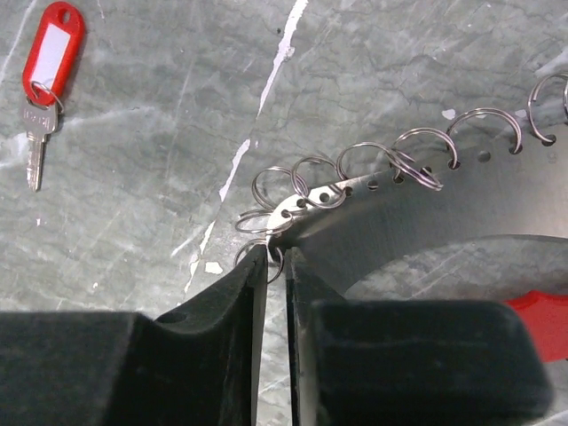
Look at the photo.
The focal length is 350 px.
**Question:** Considering only the image's vertical axis, to reach the small silver key at 40,119, which way does the red tag at 56,46 need to move?
**Answer:** down

**Question:** OK, so which way does the red tag at 56,46 need to be slid to line up with the gripper, left or right in this view?
**Answer:** right

**Question:** To bring the red grip at 543,312 to the small silver key at 40,119, should the robot move it toward the left or the right side of the image?
**Answer:** left

**Question:** The red grip at 543,312 remains still. In the picture, must the small silver key at 40,119 travel down or up to get to it?
**Answer:** down

**Question:** Moving forward 80 millimetres, would the gripper's fingertips stop short of the small silver key at 40,119? (Y/N)
**Answer:** N.

